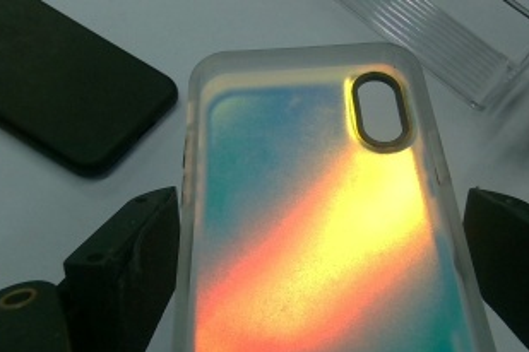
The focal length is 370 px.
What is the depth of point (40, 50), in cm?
19.9
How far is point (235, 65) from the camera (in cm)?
10.1
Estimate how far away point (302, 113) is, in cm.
9.6
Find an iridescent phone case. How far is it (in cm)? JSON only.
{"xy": [322, 248], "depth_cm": 8.4}
